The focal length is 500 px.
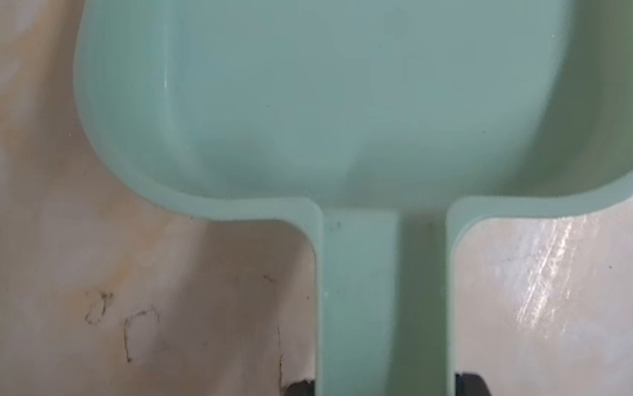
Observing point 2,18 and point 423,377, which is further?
point 2,18

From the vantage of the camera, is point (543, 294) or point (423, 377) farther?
point (543, 294)

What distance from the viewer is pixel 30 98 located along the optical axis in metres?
0.162

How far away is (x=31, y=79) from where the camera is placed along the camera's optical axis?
0.531 ft

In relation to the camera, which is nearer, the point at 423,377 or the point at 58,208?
the point at 423,377

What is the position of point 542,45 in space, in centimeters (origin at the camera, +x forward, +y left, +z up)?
(13.6, -6.7, 4.2)

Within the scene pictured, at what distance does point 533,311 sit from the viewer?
157mm

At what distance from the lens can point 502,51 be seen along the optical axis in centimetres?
13.8

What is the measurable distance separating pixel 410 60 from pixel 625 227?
0.087 metres

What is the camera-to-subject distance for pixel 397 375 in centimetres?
8.8

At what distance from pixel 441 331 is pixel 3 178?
0.141 m

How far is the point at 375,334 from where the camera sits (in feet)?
0.293

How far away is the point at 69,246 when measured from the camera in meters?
0.164

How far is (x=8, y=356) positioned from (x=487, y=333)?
14.4 centimetres

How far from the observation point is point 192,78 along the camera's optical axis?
0.147m

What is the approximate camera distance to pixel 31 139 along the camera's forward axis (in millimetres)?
163

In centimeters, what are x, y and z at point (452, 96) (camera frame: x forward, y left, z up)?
(13.8, -4.0, 2.8)

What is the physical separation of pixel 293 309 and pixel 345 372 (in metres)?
0.074

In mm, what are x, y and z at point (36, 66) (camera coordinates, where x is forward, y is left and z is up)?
(161, 85, 39)

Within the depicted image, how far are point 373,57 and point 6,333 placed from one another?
13.3 centimetres

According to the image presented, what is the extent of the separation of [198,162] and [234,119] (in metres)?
0.015
